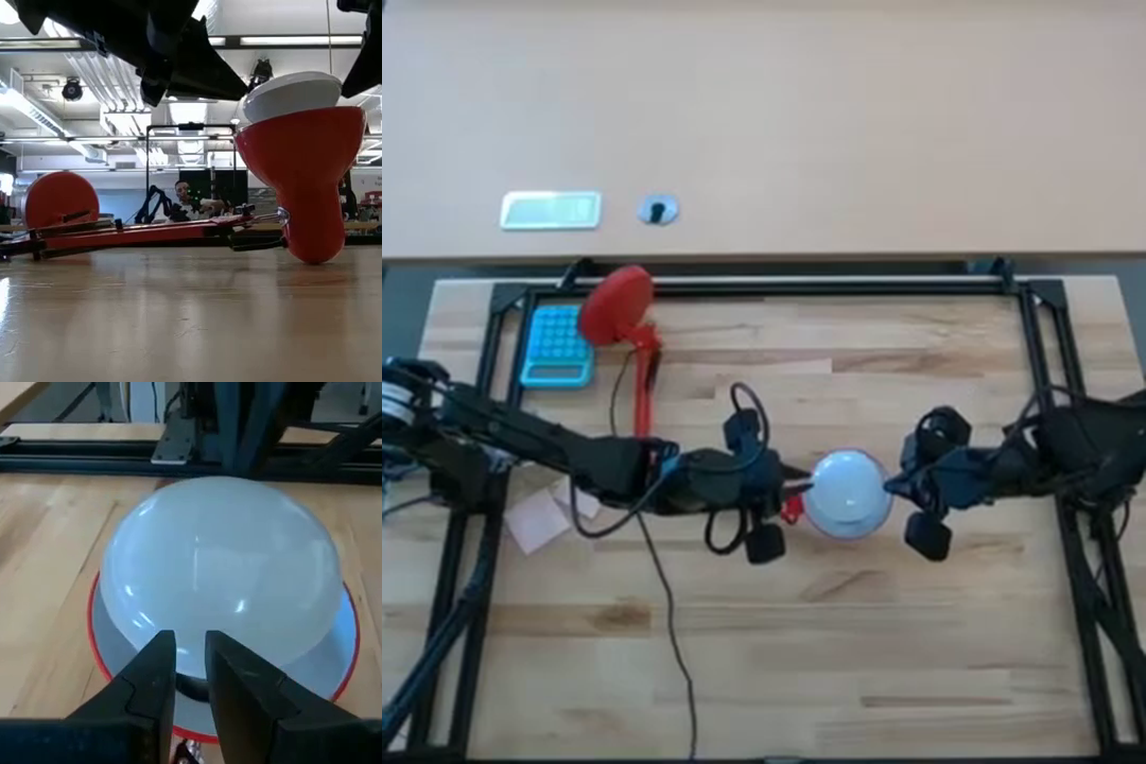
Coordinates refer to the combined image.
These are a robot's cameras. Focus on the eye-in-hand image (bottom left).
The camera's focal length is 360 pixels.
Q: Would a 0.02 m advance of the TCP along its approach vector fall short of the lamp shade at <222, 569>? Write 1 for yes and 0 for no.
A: 1
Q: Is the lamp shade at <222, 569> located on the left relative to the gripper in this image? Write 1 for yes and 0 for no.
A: 0
